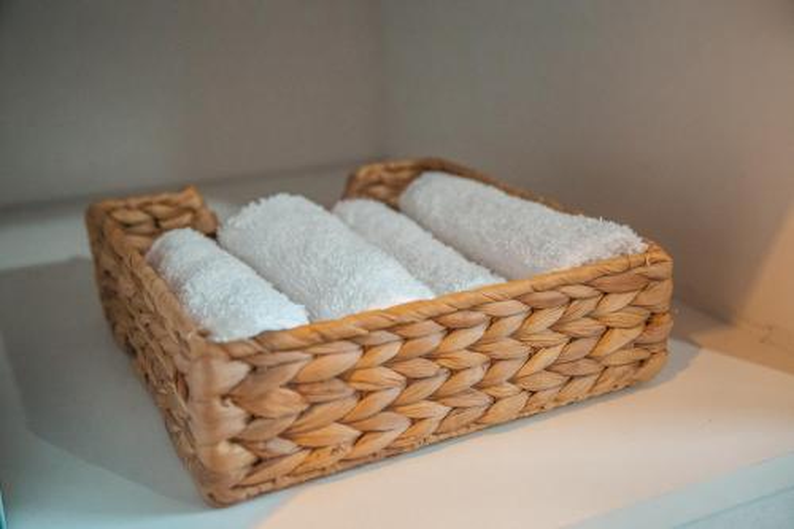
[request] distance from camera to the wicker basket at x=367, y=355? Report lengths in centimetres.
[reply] 71.5 centimetres
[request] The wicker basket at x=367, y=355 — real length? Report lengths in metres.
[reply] 0.291 metres
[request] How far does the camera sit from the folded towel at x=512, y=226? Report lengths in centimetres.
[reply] 87.6 centimetres
